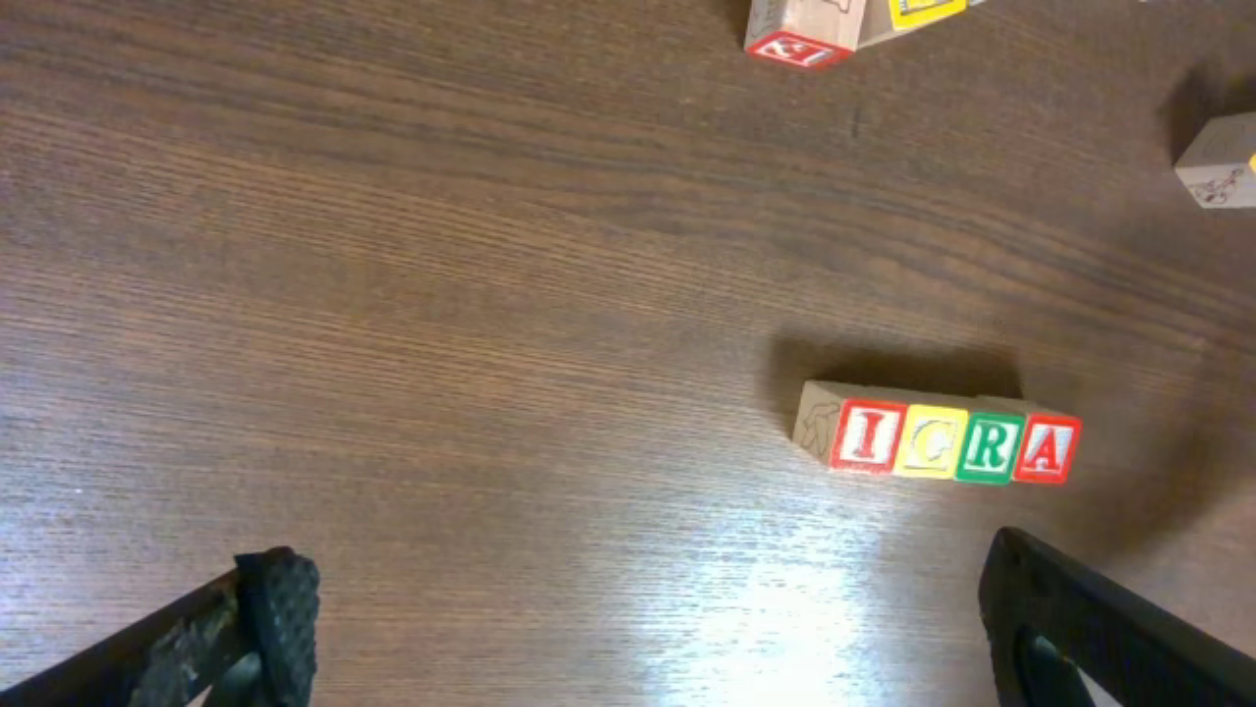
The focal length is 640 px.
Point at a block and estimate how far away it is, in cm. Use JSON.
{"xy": [805, 30], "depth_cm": 21.0}
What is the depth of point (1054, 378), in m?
0.306
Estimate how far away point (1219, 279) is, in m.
0.319
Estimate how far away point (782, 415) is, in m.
0.273
